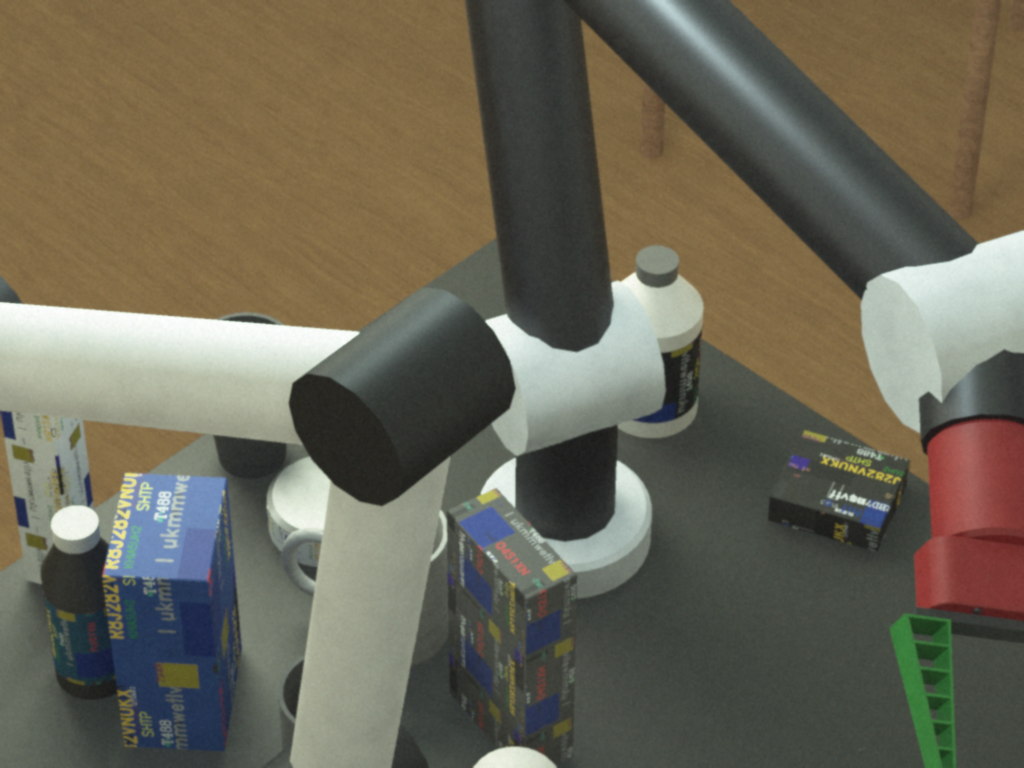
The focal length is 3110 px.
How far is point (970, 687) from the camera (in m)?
2.079
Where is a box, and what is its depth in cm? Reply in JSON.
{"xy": [173, 611], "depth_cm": 194.4}
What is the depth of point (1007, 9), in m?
3.981
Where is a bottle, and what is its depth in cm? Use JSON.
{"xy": [78, 605], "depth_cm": 200.4}
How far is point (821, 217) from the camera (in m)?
1.757
